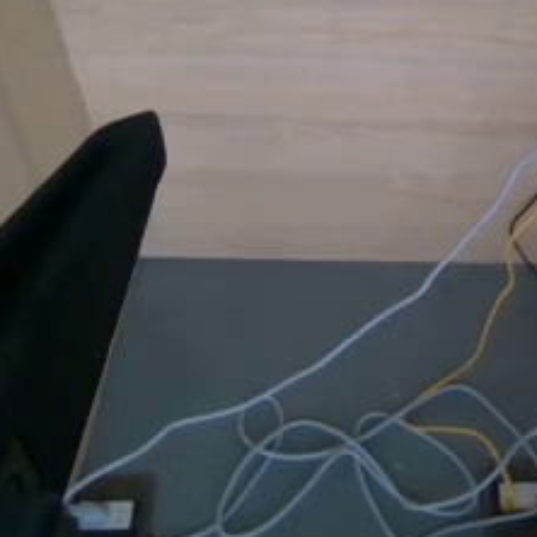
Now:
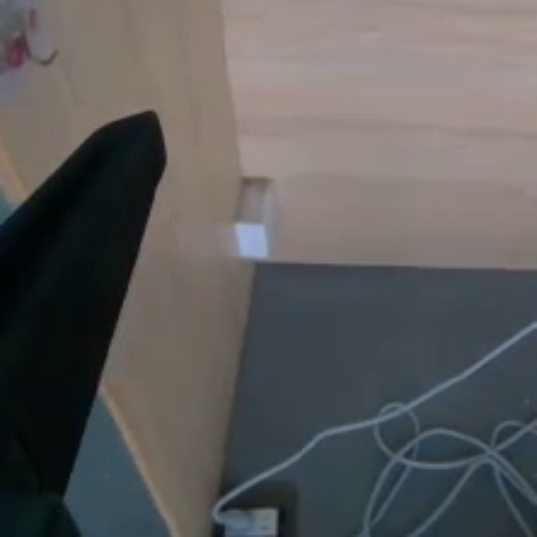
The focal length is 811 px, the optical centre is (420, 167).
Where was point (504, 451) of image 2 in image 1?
[365, 441]
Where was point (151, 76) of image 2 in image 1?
out of view
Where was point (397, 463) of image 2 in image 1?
[257, 454]
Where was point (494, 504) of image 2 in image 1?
[352, 495]
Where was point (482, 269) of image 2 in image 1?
[363, 262]
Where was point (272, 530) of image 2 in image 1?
[126, 523]
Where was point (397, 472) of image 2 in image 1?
[257, 464]
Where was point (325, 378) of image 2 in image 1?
[194, 370]
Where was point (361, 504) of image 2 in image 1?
[217, 494]
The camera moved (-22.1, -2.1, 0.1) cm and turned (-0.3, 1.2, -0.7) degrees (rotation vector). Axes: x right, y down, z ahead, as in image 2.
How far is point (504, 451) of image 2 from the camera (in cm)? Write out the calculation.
In image 1: (365, 441)
Lens distortion: small
Without the rotation = (365, 441) rotated by (0.3, -1.2, 0.7) degrees = (345, 436)
Disparity in x = 345 - 504 = -159 px
Pixels from centre = 345 - 420 = -75 px
Depth = (focal length · move right - pixels from centre · move ahead) / disparity = (811 · (-22.1) - (-75) · 0.1) / (-159) = (-17923.1 - (-7.5)) / (-159) = -17915.6 / (-159) = 112.7 cm
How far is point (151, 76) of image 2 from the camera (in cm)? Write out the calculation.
In image 1: out of view, so can't triangulate
Depth by eye ≈ 65.4 cm
